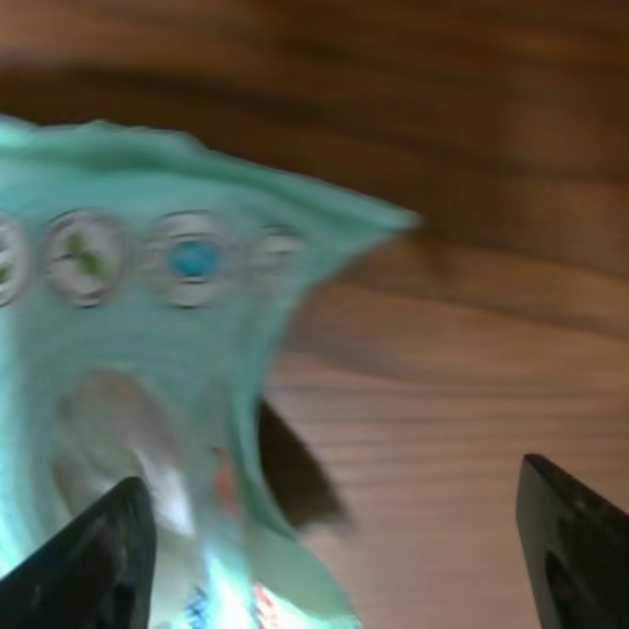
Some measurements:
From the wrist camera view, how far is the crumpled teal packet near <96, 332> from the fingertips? Roughly 5.2cm
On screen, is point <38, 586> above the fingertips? No
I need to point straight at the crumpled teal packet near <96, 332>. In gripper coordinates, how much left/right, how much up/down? Left by 4.1cm, then up by 2.4cm
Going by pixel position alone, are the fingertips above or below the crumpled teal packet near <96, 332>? Below
